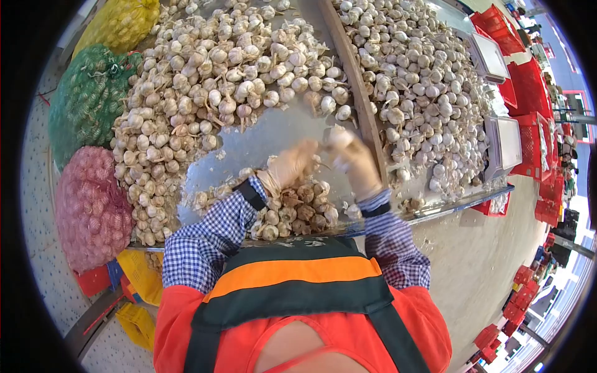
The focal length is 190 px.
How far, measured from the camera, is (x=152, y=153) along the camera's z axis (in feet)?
1.364

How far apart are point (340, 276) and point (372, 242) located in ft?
0.653

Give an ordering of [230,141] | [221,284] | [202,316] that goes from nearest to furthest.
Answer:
[202,316], [221,284], [230,141]

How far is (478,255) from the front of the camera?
1808 millimetres

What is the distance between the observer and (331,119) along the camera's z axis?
0.540 m

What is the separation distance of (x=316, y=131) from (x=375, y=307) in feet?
1.564

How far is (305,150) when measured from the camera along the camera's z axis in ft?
1.240

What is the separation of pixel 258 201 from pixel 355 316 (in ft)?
0.902

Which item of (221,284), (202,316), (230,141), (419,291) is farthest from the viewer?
(230,141)

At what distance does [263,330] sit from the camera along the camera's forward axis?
0.521 feet

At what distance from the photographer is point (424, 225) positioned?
71.15 inches

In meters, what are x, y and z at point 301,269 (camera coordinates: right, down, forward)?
(-0.016, 0.113, 0.241)

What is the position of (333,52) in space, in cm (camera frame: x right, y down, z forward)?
(6.9, -43.8, 51.3)

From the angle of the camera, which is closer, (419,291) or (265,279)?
(265,279)

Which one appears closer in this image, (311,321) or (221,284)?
(311,321)

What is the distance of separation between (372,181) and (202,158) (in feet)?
1.636

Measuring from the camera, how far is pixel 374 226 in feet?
1.298

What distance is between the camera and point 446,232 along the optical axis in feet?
5.990

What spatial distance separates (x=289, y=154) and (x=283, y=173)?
0.140 feet

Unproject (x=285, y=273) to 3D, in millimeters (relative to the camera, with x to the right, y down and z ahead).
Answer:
(-35, 114, 229)

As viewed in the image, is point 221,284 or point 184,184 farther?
point 184,184

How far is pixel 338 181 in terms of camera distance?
0.577 metres

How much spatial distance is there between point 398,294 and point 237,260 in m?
0.244
